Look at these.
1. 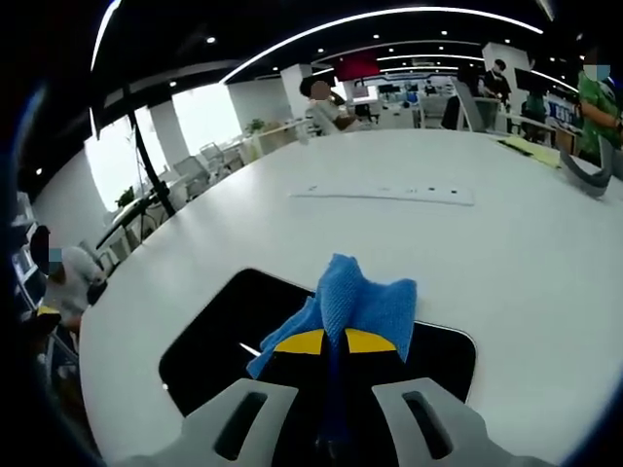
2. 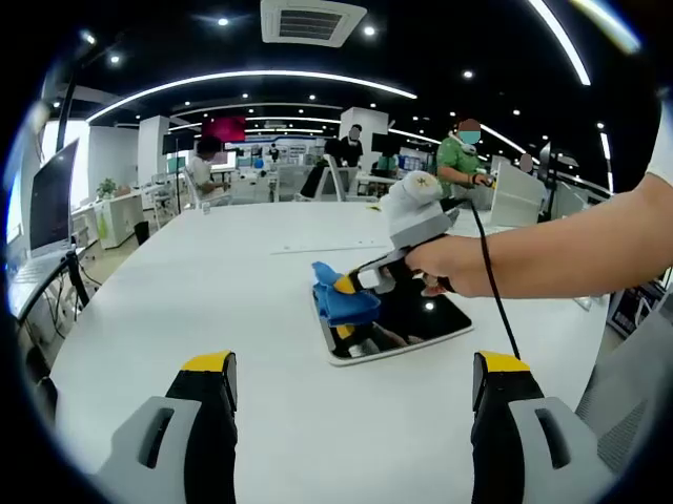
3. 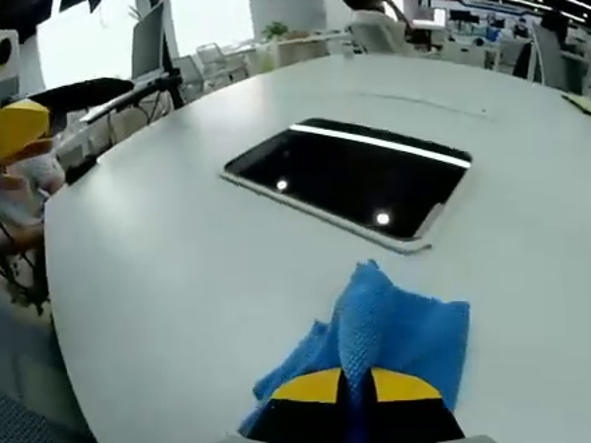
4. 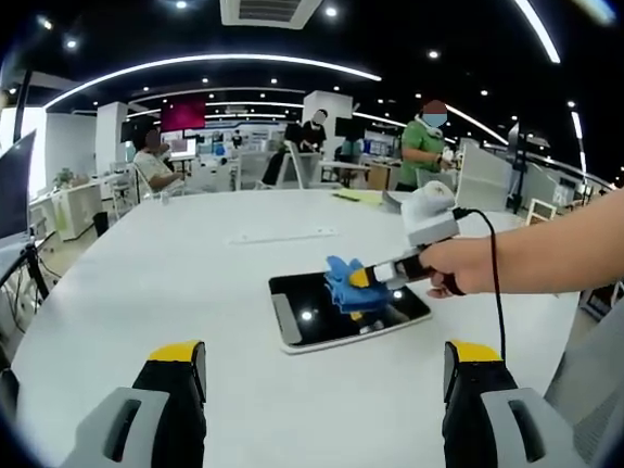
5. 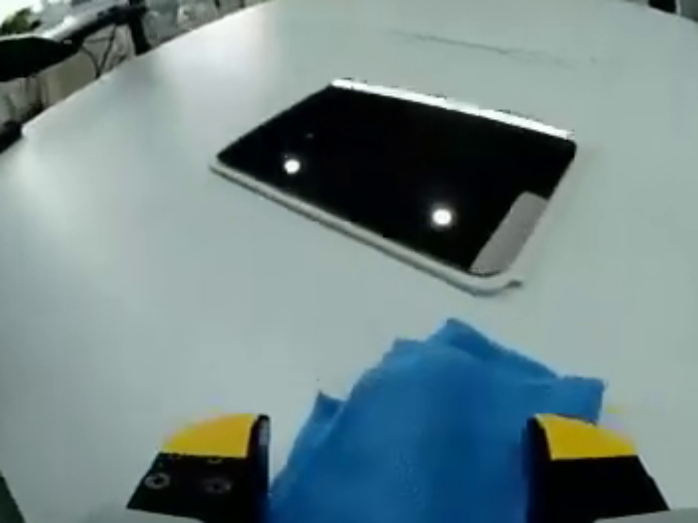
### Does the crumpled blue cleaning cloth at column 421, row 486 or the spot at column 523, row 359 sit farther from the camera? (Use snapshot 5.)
The spot at column 523, row 359.

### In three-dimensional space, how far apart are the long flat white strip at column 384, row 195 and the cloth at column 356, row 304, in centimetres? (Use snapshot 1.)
20.1 cm.

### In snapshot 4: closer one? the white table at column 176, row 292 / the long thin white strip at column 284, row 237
The white table.

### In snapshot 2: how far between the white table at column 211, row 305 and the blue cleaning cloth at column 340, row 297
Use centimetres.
21.2 cm.

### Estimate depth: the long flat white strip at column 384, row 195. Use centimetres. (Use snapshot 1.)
28.0 cm.

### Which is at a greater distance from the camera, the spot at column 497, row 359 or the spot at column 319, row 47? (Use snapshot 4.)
The spot at column 319, row 47.

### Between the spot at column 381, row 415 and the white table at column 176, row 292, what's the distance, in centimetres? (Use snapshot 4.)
34.7 cm.

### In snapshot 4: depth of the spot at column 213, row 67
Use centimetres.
369.5 cm.

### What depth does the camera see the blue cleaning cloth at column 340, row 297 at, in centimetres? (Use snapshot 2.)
31.6 cm.

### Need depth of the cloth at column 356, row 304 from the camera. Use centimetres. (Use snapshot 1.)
12.1 cm.

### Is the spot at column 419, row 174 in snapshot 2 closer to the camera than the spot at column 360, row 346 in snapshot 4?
Yes.

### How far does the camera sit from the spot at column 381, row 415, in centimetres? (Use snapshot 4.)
16.7 cm.

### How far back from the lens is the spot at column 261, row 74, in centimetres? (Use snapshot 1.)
420.5 cm.

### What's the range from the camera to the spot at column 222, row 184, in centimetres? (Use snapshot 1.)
63.1 cm.

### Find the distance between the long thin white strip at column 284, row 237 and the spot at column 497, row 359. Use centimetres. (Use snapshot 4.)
52.7 cm.

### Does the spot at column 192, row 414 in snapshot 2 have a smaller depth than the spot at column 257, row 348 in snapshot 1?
Yes.

